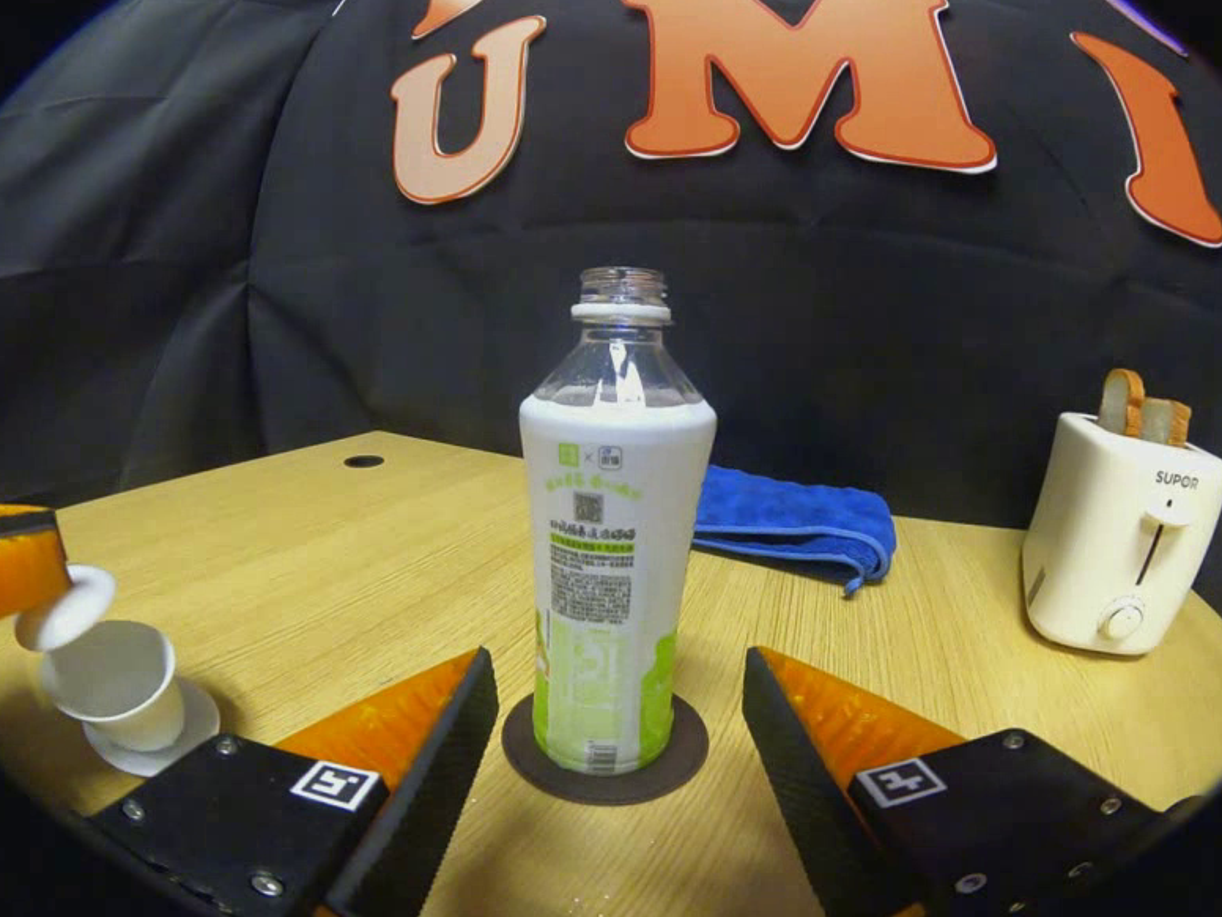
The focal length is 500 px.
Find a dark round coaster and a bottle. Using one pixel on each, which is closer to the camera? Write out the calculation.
Dark round coaster: pixel (662, 775), depth ~ 15.8 cm
Bottle: pixel (613, 418), depth ~ 11.9 cm
Comparison: 11.9 < 15.8
Answer: bottle
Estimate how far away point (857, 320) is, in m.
0.374
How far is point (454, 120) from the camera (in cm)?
48.0
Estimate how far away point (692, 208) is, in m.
0.401
